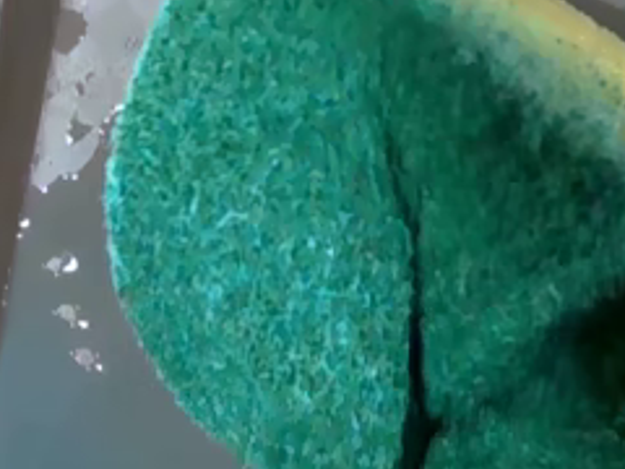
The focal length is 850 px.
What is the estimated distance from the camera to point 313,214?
0.071 m

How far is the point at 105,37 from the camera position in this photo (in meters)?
0.207

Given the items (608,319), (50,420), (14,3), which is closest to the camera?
(608,319)

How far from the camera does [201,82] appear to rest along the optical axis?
74 millimetres

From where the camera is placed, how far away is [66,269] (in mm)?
235

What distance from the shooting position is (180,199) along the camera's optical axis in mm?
75

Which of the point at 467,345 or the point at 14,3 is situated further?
the point at 14,3

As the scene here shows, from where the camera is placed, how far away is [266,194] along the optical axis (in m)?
0.073

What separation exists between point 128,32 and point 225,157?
14.4 centimetres

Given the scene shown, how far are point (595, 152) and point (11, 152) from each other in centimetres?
18.1

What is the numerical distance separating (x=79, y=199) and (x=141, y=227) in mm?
156

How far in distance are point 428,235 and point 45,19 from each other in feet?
0.526

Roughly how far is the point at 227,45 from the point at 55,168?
6.28 inches

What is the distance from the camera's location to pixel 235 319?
74 mm

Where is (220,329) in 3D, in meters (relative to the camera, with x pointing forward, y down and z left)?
(0.075, 0.008, 0.008)

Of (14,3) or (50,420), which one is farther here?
(50,420)

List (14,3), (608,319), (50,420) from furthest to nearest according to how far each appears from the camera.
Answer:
(50,420) > (14,3) > (608,319)

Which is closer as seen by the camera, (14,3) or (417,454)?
(417,454)

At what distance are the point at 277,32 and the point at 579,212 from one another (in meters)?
0.029

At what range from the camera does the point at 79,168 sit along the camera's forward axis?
8.75 inches

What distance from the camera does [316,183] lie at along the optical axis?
0.071 m

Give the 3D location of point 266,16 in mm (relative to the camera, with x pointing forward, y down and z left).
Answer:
(72, -19, 4)

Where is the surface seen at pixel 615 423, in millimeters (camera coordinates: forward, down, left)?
(65, 15, -24)
